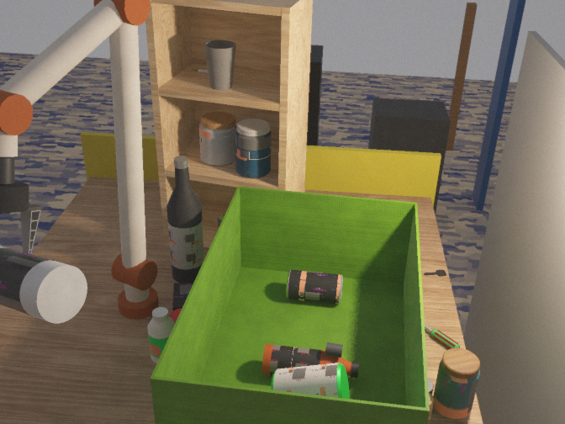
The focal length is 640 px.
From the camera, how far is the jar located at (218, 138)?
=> Estimated at 1.50 metres.
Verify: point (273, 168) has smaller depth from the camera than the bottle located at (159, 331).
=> No
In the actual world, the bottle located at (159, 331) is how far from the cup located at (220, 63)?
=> The distance is about 0.57 metres.
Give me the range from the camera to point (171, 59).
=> Somewhere near 1.46 metres.
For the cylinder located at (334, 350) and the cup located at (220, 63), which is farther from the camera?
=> The cup, by depth.
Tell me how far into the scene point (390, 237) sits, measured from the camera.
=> It's roughly 1.45 metres from the lens.
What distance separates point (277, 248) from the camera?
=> The depth is 1.51 metres.
